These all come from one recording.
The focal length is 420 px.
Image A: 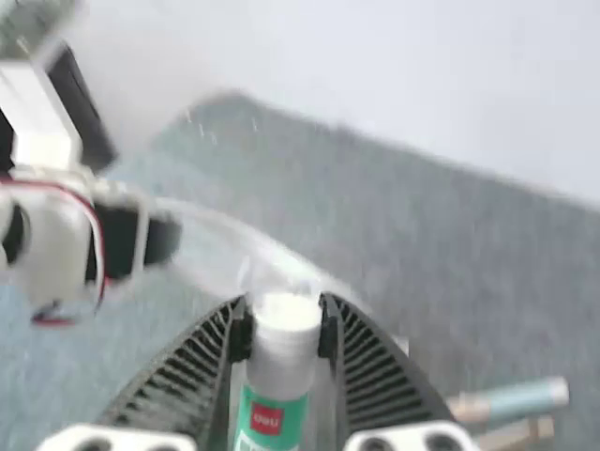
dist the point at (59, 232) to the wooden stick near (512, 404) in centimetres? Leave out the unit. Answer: 35.1
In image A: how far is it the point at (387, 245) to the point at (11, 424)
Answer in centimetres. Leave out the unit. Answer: 41.5
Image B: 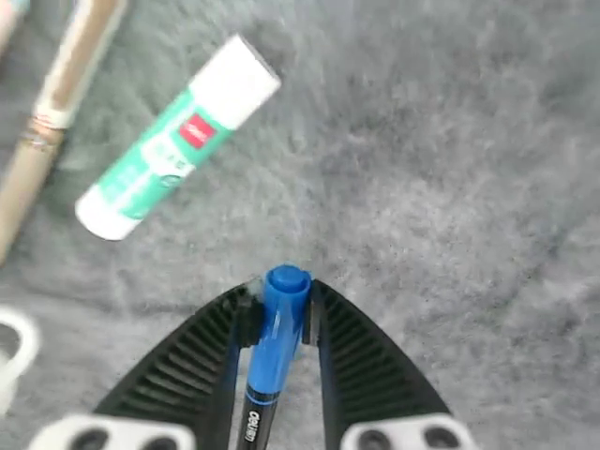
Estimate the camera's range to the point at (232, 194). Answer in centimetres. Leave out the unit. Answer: 16.5
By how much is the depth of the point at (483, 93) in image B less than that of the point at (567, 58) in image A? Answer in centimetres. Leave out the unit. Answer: 26.7
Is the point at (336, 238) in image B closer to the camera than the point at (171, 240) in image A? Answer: yes
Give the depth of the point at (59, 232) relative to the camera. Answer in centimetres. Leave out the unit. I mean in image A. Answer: 17.9
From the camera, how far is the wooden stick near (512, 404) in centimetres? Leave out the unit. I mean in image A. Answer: 34.8
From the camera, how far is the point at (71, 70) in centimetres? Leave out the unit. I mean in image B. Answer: 14.5
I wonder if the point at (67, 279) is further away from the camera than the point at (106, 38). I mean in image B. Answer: yes
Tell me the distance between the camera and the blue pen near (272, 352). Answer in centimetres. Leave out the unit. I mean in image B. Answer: 12.9
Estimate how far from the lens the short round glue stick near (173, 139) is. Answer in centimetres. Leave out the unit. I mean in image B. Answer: 14.0
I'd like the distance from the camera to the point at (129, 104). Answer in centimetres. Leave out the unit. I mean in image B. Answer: 15.3
